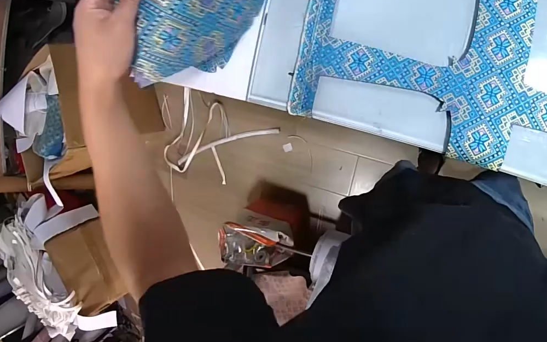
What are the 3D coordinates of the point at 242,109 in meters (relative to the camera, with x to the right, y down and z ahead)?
(-0.153, -0.293, 1.612)

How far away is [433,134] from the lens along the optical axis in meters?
0.463

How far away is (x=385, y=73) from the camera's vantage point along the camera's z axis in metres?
0.465

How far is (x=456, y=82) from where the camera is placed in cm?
42.2

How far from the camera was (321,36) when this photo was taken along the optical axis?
0.493 metres

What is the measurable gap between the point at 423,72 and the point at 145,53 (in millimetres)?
380

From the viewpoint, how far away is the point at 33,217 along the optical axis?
1729 millimetres

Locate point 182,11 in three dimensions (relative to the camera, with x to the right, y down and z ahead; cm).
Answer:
(-10.8, -17.8, 34.1)

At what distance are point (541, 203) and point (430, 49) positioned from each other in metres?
1.116

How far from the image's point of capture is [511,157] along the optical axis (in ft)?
1.340

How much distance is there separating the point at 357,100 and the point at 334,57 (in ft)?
0.252

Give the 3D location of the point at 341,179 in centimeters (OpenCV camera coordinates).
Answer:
(30.3, 4.0, 148.3)

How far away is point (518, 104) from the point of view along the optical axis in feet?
1.278

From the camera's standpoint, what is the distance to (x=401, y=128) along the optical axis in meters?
0.484

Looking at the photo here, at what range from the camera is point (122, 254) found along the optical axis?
1.106 ft

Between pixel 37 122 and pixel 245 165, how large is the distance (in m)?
1.360

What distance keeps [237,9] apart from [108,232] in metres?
0.312
